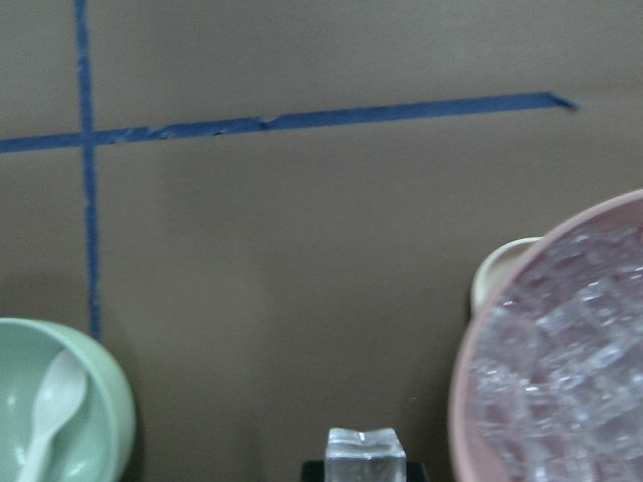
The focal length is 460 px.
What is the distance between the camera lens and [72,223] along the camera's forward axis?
0.327 m

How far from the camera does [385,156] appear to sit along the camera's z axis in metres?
0.295

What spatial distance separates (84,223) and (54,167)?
0.047 metres

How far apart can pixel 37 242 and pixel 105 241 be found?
0.054 m

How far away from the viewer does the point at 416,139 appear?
29.2 centimetres

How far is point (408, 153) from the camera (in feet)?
0.961

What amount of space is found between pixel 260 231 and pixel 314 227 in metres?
0.036

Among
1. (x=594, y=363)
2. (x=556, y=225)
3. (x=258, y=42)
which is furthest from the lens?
(x=258, y=42)

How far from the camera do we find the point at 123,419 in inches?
10.55

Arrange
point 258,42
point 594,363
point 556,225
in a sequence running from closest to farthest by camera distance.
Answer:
point 594,363
point 556,225
point 258,42

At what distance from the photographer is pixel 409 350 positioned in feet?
0.956

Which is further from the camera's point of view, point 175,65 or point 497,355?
point 175,65

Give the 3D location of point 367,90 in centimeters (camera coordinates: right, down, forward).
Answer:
(2.8, -9.5, 29.7)

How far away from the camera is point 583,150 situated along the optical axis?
27.7 cm

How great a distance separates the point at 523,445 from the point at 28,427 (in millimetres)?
319

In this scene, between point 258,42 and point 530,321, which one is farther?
point 258,42

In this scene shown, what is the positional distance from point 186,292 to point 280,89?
0.149m

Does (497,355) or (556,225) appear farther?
(556,225)

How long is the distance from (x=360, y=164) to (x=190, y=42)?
0.144 m

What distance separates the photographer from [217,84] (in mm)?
312

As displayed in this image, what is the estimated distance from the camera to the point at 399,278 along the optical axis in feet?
0.961

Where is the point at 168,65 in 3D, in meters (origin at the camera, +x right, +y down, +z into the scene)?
(-0.106, -0.119, 0.317)

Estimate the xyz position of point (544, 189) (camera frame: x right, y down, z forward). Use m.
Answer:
(0.134, -0.030, 0.280)
